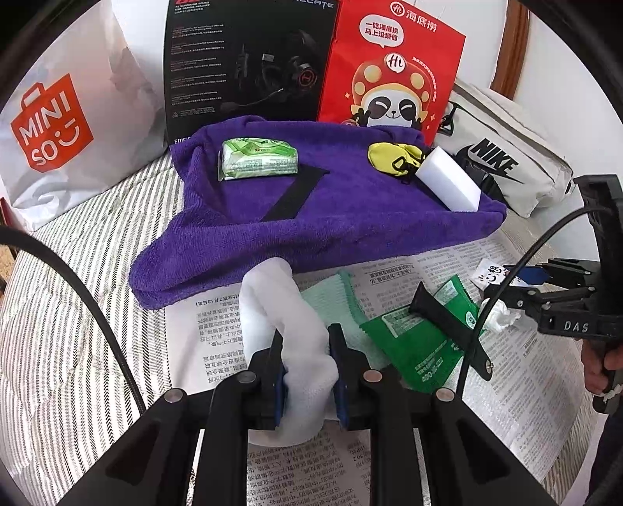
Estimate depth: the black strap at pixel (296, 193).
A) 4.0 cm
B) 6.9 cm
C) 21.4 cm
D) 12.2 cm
C
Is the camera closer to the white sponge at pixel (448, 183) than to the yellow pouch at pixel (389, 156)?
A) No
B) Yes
B
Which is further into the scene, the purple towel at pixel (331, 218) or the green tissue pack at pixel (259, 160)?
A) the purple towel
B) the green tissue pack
B
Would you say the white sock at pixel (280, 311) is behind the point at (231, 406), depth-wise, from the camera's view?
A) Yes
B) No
A
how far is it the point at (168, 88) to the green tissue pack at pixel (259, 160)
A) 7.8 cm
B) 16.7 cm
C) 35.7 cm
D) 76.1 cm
B
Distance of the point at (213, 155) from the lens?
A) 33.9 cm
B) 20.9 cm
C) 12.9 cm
B
